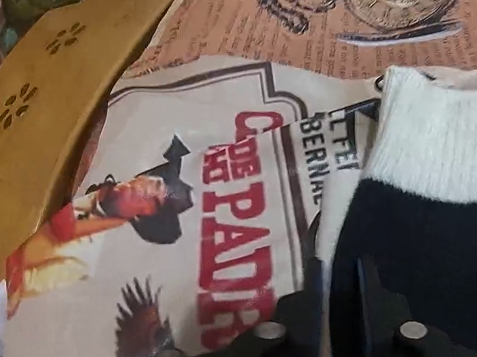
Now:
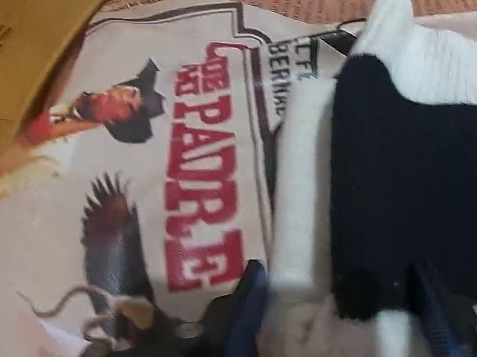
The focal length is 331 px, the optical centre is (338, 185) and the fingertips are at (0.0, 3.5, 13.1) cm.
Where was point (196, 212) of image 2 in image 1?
[231, 324]
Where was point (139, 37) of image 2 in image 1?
[163, 106]
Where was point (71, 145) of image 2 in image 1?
[97, 245]
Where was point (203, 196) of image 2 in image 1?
[239, 307]
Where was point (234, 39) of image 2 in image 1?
[265, 106]
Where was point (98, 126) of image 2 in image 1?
[124, 224]
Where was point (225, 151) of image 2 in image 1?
[260, 252]
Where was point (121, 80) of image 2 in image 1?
[145, 166]
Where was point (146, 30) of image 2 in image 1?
[170, 98]
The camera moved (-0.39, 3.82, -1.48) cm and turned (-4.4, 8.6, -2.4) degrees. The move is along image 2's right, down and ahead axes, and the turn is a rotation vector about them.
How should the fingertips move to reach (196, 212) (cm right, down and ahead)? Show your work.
Match in image 1: (231, 324)
Lens distortion: too large to triangulate
Depth ≈ 14.7 cm
Right of the camera ≈ -6.8 cm
Down from the camera ≈ 1.3 cm
From the fingertips = (right, down, depth) - fingertips = (-6.8, 1.3, 14.7) - (0.0, 3.5, 13.1) = (-6.8, -2.2, 1.6) cm
Between the fingers? no
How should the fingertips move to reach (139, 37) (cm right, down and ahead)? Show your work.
Match in image 1: (163, 106)
Lens distortion: too large to triangulate
Depth ≈ 21.3 cm
Right of the camera ≈ -16.2 cm
Down from the camera ≈ -12.0 cm
From the fingertips = (right, down, depth) - fingertips = (-16.2, -12.0, 21.3) - (0.0, 3.5, 13.1) = (-16.2, -15.5, 8.2) cm
Between the fingers? no
